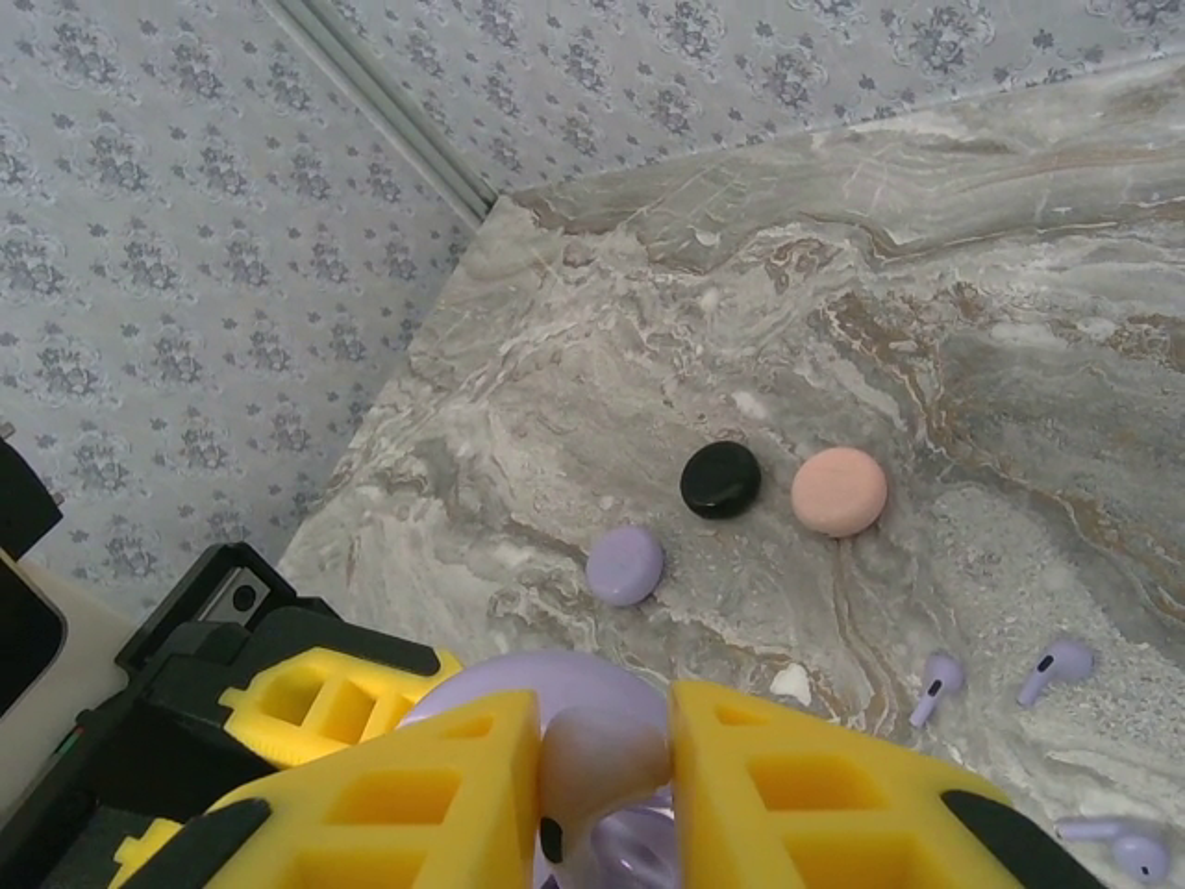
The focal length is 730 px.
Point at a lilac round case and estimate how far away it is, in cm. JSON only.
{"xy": [628, 565], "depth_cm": 42.7}
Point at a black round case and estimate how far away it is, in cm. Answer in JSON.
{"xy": [721, 478], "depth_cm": 42.0}
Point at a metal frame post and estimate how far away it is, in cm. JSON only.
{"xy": [380, 112], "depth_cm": 78.0}
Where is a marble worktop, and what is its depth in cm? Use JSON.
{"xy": [1037, 315], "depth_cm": 38.0}
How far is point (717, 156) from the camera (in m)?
0.628
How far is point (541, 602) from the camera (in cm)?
47.6
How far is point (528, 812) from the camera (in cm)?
8.6
